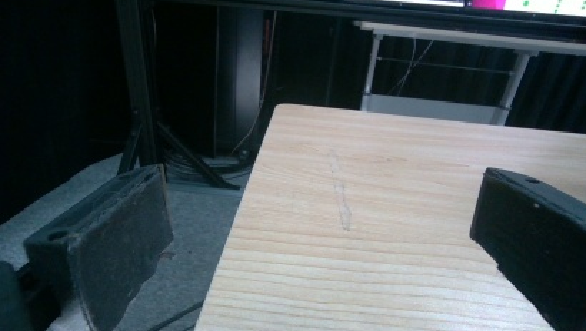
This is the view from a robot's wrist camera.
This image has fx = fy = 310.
> So how far away from us is the point seen at (433, 110) in this picture?
1.77 m
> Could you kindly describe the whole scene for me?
A bare, light wooden tabletop with a mark on its surface sits between the two dark jaws of a gripper. Behind it are a black metal frame, some cables, a white-framed stand and the lower edge of a lit screen. The floor is grey, and the background is mostly dark.
> If you measured from the camera, would point (489, 280) or point (408, 106) be closer?
point (489, 280)
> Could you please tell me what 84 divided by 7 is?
84 divided by 7 is 12.
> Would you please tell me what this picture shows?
The picture shows a light wooden tabletop between two dark gripper jaws, with a black metal frame and a white-framed stand behind it.
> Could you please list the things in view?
Wooden tabletop, dark gripper jaws, white-framed stand, black metal frame, cables, screen edge, carpet
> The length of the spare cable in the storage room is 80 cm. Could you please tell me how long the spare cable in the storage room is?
The spare cable in the storage room is 80 cm long.
